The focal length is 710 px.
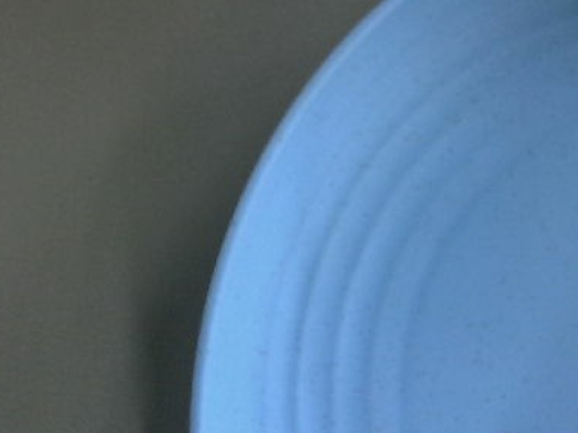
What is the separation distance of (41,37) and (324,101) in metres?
0.069

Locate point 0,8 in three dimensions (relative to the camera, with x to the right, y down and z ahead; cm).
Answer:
(-6.6, -4.8, 15.7)

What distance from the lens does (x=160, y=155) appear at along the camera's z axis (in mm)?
161

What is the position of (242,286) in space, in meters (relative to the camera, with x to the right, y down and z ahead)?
(-0.009, 0.014, 0.142)

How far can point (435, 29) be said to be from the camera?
0.146 metres

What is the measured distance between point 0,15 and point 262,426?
0.355 ft

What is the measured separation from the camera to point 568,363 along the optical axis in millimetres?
165

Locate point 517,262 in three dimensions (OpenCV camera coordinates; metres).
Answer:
(0.051, 0.010, 0.164)

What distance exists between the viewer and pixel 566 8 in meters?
0.156

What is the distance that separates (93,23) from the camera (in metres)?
0.158

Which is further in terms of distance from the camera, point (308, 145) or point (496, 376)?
point (496, 376)

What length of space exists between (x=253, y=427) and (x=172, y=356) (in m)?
0.026

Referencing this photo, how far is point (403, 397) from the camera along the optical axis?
161 millimetres

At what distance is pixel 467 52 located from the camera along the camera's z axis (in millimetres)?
153

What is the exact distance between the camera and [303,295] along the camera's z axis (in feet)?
0.497

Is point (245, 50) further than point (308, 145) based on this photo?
Yes

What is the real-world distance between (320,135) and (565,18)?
2.49 inches

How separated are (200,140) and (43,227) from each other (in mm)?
41

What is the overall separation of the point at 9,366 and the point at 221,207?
0.060m

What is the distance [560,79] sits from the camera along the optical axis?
162 mm

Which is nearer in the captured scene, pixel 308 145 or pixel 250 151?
pixel 308 145
